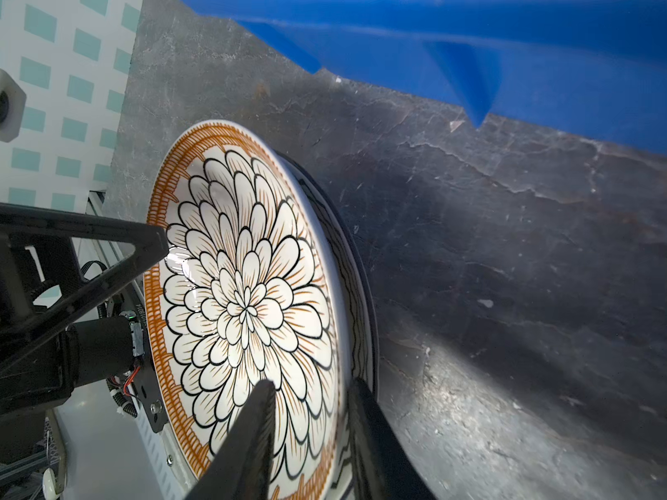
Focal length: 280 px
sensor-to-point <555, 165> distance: 11.4 centimetres.
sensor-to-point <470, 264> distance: 13.1 centimetres.
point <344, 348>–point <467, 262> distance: 7.4 centimetres.
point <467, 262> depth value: 13.2 centimetres.
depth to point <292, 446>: 13.8 centimetres.
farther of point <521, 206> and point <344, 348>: Point <521, 206>.
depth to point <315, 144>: 17.9 centimetres.
